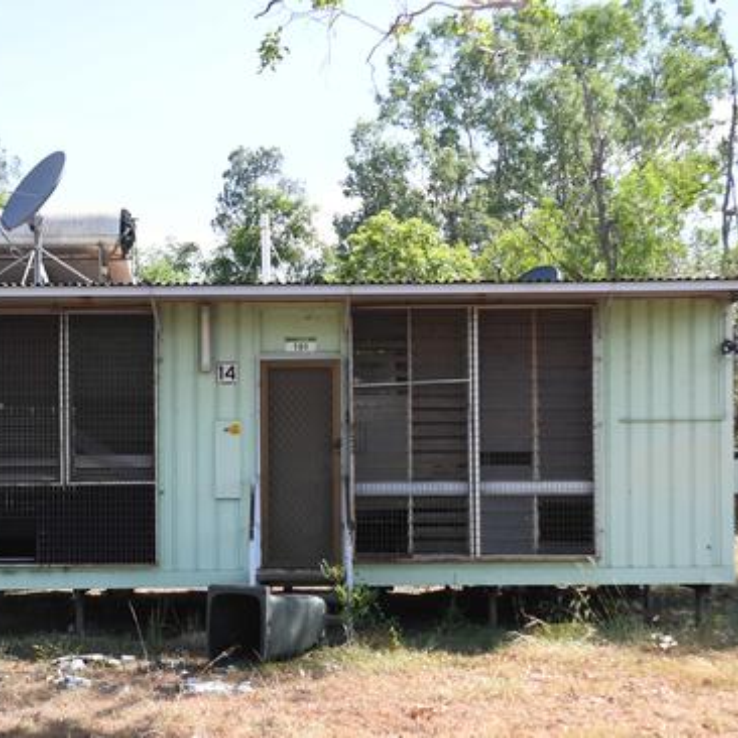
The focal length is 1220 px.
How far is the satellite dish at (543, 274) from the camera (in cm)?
1085.5
